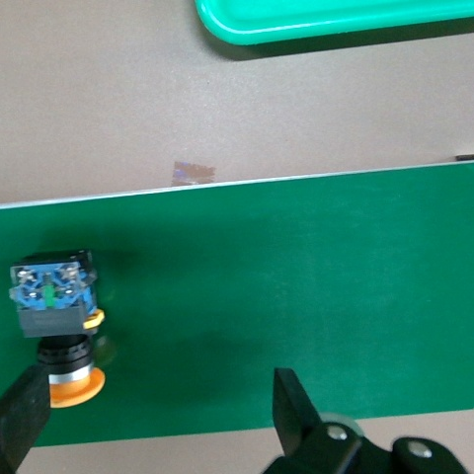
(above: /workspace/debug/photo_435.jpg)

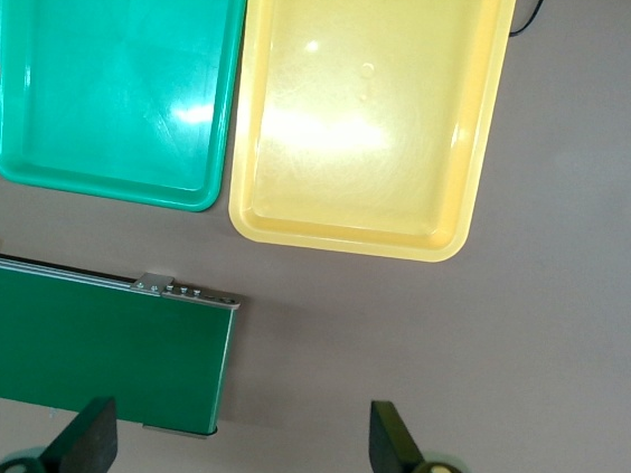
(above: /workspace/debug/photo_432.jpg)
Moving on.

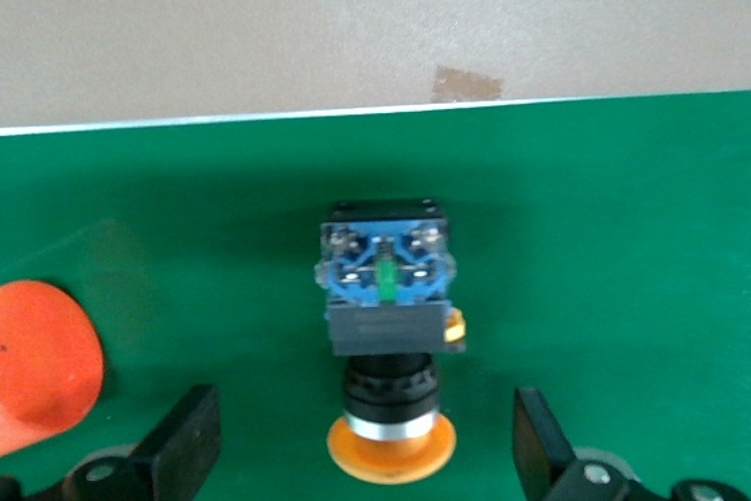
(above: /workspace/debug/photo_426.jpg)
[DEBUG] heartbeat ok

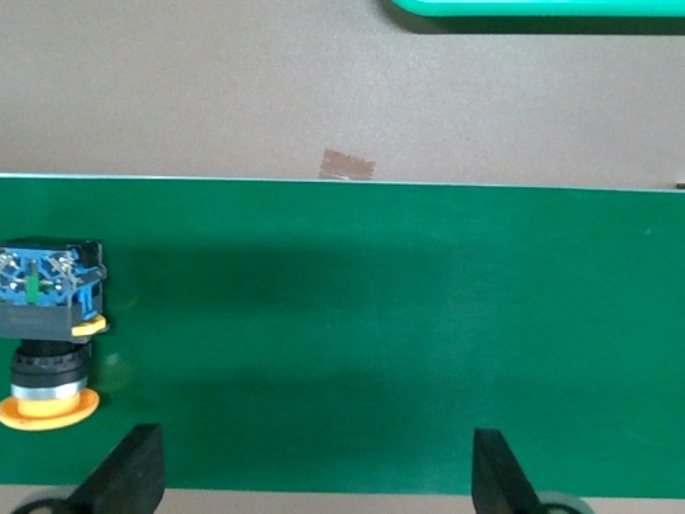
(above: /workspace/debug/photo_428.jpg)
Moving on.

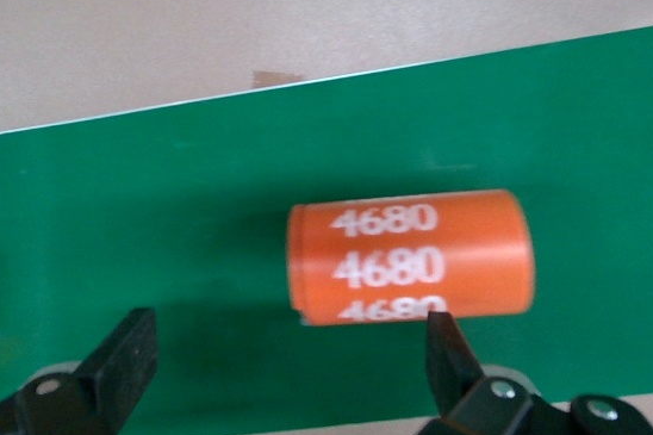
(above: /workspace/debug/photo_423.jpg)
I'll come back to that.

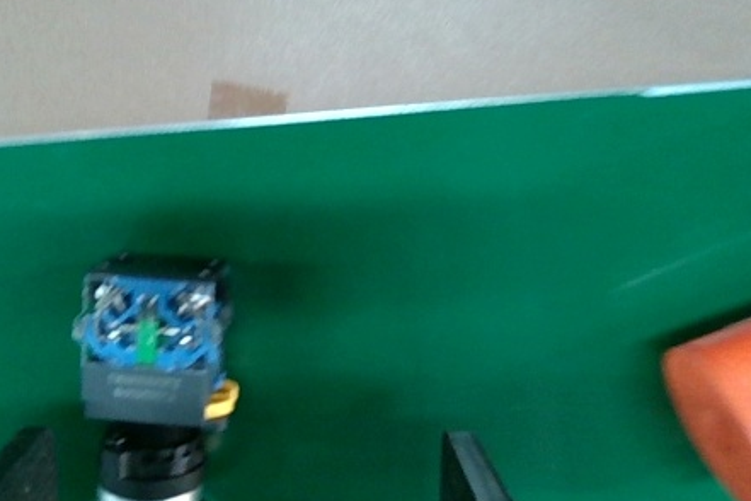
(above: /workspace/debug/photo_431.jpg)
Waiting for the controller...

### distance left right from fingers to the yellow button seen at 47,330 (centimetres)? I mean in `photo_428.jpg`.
left 11.9

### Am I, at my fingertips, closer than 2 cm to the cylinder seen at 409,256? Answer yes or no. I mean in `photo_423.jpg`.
no

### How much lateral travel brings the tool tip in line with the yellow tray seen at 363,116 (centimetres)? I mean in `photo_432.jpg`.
right 11.0

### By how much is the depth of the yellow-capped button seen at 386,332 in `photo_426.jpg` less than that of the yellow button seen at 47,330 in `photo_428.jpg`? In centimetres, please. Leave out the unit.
7.6

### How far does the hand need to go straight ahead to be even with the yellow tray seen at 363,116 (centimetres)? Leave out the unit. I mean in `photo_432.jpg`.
33.4

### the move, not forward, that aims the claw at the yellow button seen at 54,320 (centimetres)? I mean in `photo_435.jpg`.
left 5.7, up 1.5

